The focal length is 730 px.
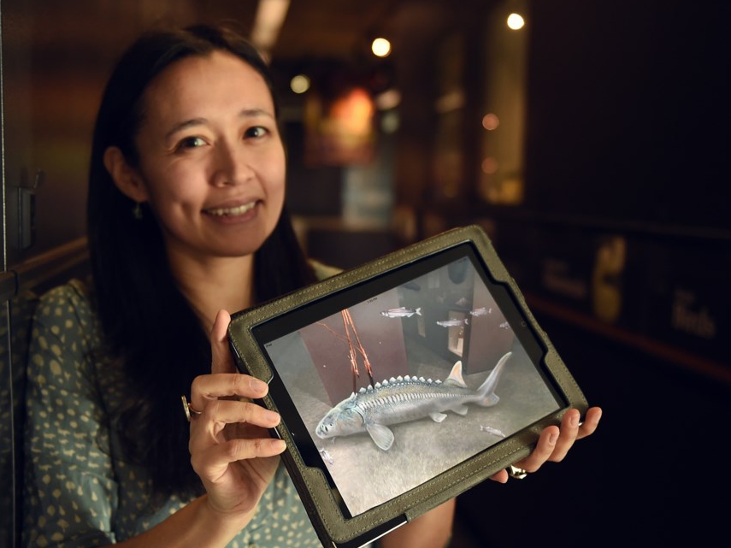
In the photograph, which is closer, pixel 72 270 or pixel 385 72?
pixel 72 270

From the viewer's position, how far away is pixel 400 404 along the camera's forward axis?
0.80 metres

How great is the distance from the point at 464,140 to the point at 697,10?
225 cm

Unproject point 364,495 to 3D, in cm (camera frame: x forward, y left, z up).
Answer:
(76, 0, -23)

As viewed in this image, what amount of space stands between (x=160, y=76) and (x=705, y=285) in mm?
1266

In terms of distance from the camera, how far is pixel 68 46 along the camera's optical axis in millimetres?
1389

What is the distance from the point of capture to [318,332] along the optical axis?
2.57 ft

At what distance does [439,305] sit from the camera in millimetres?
834

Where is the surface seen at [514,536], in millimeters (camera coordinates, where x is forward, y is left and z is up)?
(2779, -573, -1010)

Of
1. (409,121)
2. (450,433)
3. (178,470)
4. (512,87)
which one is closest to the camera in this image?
(450,433)

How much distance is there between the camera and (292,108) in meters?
12.6

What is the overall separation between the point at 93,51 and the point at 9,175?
2.64 ft

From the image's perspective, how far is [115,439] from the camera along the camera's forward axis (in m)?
1.04

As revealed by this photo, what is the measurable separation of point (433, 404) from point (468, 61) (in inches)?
132

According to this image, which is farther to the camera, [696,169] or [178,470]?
[696,169]

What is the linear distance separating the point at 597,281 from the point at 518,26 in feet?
4.48

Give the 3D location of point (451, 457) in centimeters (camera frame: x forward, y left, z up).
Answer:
(79, -9, -20)

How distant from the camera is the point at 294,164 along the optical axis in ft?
42.2

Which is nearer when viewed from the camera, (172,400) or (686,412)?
(172,400)

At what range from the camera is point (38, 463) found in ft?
3.13

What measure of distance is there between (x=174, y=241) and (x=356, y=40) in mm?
8596

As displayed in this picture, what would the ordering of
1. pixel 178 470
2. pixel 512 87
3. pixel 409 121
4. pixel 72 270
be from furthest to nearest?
pixel 409 121, pixel 512 87, pixel 72 270, pixel 178 470

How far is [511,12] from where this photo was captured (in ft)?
10.4
